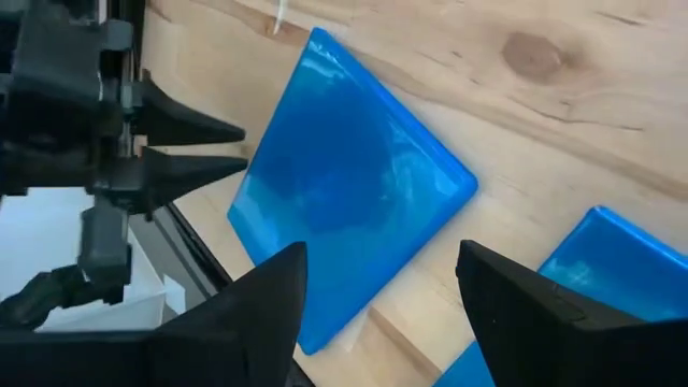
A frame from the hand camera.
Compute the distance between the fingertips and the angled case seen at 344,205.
approximately 4.2 in

